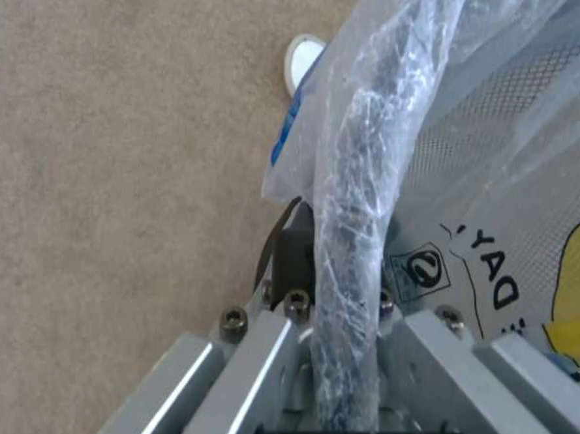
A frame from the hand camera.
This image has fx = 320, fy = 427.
- Work out which of the point at 89,315 and the point at 199,34 is closer to the camera.
A) the point at 89,315 B) the point at 199,34
- A)
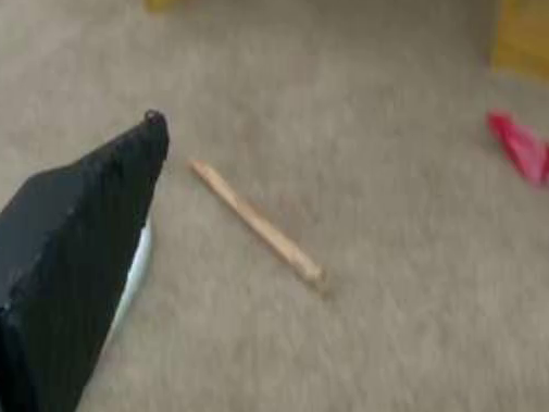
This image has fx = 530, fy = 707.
- Work out which of the point at 138,87 and the point at 540,204 is closer to the camera.
A) the point at 138,87 B) the point at 540,204
- B)
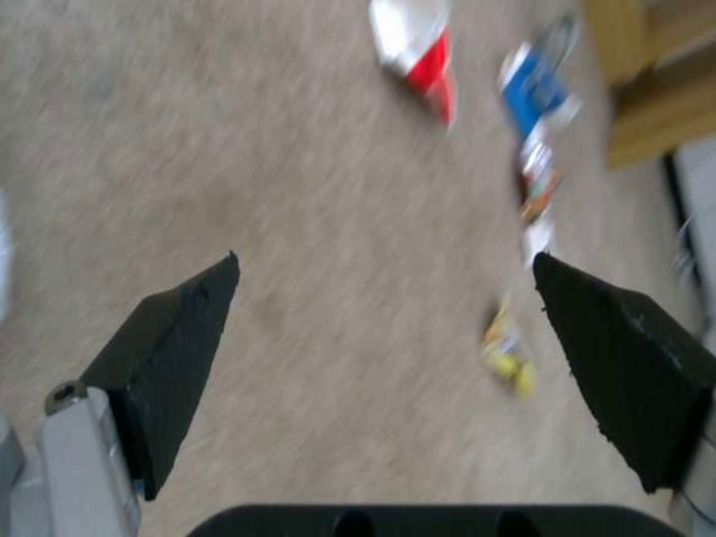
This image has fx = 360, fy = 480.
- Work out which of the point at 408,181 and the point at 626,412 is closer to the camera.
A) the point at 626,412 B) the point at 408,181
- A)
